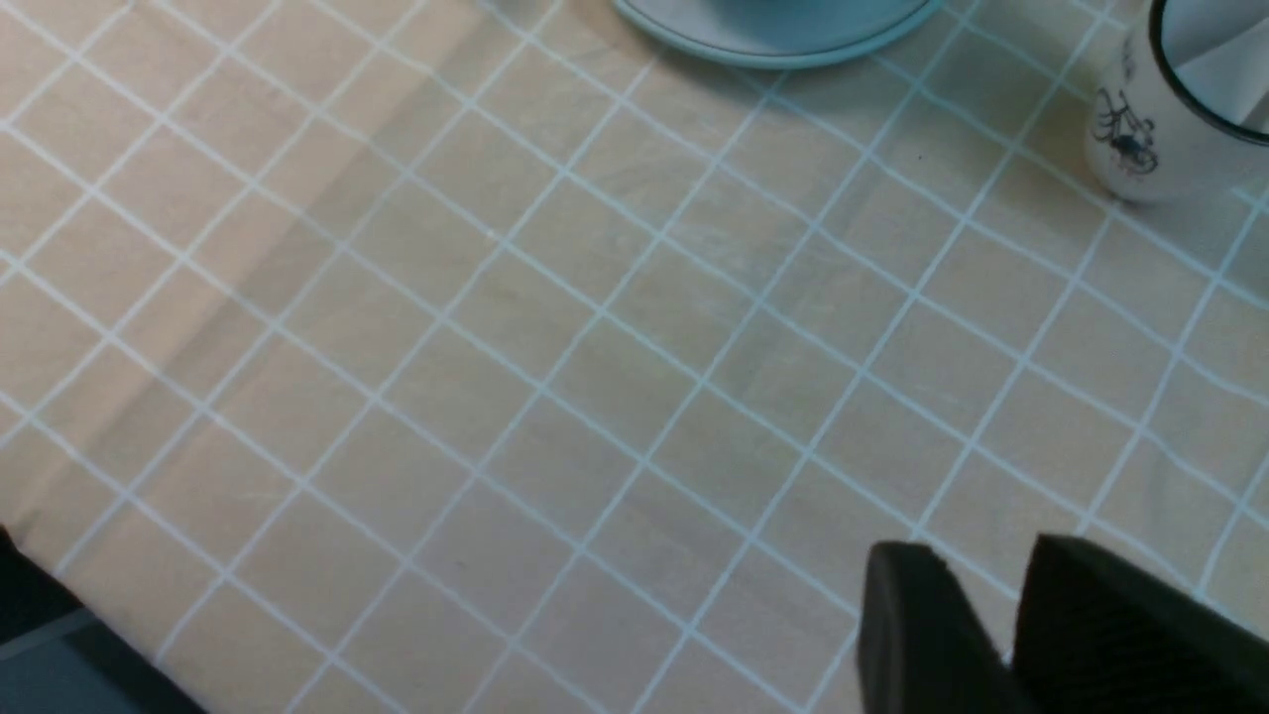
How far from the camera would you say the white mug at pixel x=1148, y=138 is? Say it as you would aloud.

three hundred sixteen millimetres

